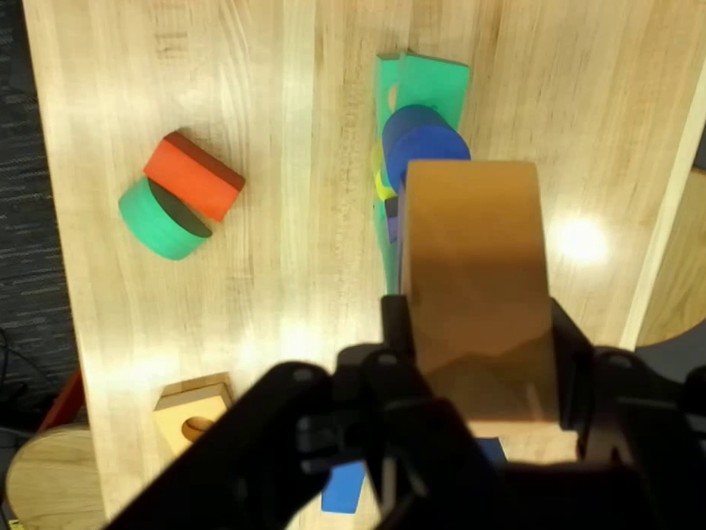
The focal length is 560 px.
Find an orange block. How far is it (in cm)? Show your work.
Location: (185, 169)
Opposite edges: (155, 149), (232, 202)
Span in the image = √((232 − 155)² + (202 − 149)²) = 93 px
Physical span ≈ 7.4 cm
Depth = focal length × physical span / span in the image = 560 × 7.4 / 93 = 44.6 cm
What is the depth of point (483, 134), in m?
0.510
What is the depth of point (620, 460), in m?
0.098
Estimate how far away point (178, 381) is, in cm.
59.9
